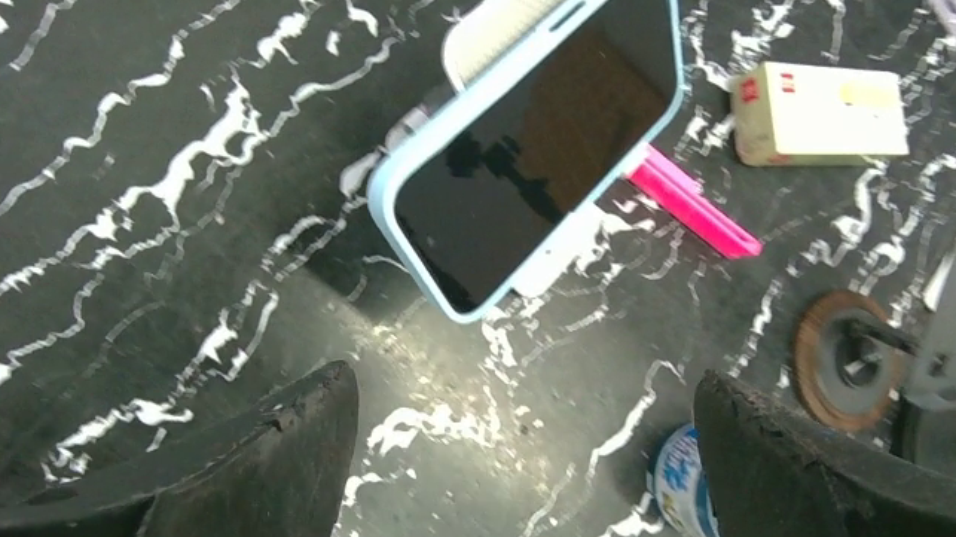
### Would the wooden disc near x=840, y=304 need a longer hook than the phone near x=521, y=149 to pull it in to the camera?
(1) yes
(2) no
1

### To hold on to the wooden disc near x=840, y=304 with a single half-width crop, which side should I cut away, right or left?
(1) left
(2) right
1

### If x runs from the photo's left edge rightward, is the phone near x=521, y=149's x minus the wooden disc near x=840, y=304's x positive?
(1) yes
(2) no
2

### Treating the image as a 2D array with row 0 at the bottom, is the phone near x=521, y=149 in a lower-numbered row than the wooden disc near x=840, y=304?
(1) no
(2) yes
1

